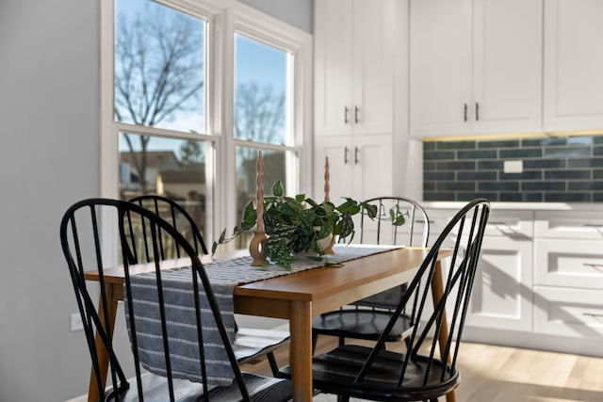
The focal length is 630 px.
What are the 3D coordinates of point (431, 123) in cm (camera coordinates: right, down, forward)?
(89, -53, 429)

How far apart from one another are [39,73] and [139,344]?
1.44 m

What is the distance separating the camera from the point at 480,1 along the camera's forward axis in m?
4.09

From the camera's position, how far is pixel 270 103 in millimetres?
4199

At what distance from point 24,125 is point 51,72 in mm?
266

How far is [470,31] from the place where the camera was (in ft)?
13.5

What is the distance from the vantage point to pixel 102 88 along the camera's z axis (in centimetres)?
280

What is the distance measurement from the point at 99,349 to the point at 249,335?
61 centimetres

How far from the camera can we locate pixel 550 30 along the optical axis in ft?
12.7

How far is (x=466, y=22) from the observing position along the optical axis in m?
4.14

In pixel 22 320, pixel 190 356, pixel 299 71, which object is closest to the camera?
pixel 190 356

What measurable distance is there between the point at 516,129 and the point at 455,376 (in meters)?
2.56

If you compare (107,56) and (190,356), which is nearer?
(190,356)

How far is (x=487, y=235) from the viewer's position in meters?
3.92

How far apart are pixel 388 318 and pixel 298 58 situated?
2365 mm

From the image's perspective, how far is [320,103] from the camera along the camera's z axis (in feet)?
14.7

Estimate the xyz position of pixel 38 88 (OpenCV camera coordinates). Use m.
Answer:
(-1.07, -0.45, 2.54)

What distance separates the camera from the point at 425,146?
467cm

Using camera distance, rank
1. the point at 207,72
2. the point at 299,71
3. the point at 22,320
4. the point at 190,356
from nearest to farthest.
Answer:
the point at 190,356
the point at 22,320
the point at 207,72
the point at 299,71

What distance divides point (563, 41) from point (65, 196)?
3027 mm

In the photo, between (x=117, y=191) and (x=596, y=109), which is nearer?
(x=117, y=191)

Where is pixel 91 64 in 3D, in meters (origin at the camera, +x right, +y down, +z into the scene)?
(-0.92, -0.60, 2.76)

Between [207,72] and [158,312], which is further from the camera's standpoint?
[207,72]
